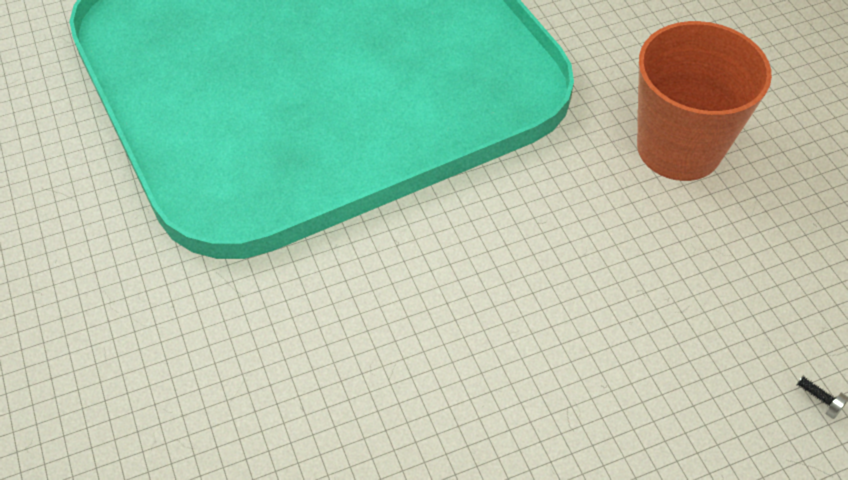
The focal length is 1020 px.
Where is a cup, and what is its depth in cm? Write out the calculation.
Position in the image: (699, 82)
Opposite edges: (643, 161), (731, 28)
Size in the image = sqrt((731 - 643)**2 + (161 - 28)**2) = 159 px
Physical size ~ 10.1 cm
Distance = focal length * physical size / size in the image = 1020 * 10.1 / 159 = 64.8 cm
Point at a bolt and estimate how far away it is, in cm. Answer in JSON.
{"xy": [824, 397], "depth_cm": 57.2}
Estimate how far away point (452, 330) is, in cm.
60.9
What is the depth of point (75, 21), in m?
0.745
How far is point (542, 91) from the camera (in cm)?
71.9
